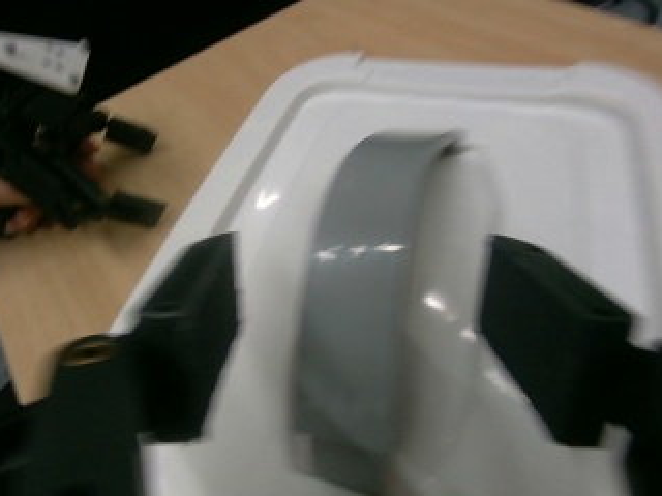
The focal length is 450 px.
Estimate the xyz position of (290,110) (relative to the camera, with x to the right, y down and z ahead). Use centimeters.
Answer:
(-3.6, -12.1, 39.3)

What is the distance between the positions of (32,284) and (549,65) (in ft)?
1.547

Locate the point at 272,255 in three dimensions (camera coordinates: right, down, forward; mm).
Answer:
(-40, 5, 300)

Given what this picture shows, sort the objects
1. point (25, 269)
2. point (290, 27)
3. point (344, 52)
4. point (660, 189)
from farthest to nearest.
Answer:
point (290, 27) → point (344, 52) → point (25, 269) → point (660, 189)

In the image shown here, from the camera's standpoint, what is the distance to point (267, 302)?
0.278 metres

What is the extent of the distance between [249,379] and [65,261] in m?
0.191

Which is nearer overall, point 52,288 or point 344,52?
point 52,288

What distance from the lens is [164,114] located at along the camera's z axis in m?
0.440

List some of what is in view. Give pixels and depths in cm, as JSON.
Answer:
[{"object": "white box", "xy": [540, 133], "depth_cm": 34.9}]

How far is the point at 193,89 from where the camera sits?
1.510 feet

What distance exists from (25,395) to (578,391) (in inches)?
12.32

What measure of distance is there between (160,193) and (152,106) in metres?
0.133

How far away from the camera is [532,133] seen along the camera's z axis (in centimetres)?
34.9

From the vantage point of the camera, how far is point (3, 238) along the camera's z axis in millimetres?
361

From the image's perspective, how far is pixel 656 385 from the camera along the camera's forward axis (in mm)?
63

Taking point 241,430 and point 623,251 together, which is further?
point 623,251

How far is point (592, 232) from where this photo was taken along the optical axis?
28.7cm

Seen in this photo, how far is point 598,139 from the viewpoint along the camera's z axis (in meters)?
0.341
